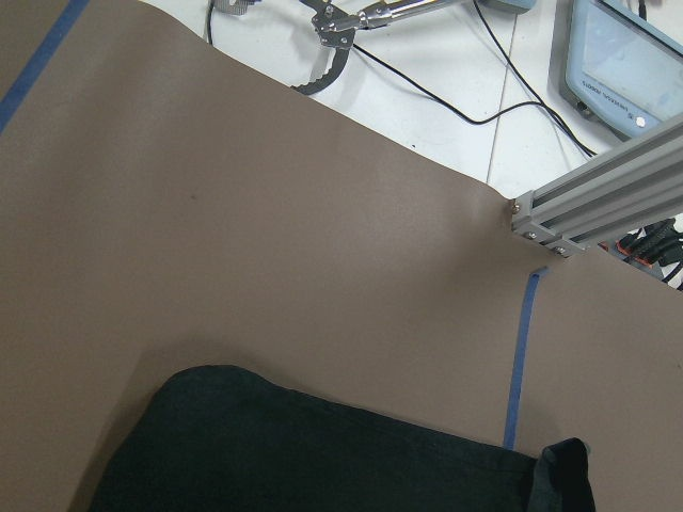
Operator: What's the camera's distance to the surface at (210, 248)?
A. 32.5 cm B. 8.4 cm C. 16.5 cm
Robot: A
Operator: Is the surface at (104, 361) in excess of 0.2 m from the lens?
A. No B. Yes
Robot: B
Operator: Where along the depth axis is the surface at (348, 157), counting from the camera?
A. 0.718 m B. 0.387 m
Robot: B
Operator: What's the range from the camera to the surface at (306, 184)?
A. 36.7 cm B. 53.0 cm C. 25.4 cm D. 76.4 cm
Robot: A
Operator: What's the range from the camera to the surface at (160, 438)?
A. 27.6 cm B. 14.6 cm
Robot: A
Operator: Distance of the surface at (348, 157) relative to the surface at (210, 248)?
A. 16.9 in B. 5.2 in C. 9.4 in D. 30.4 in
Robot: B
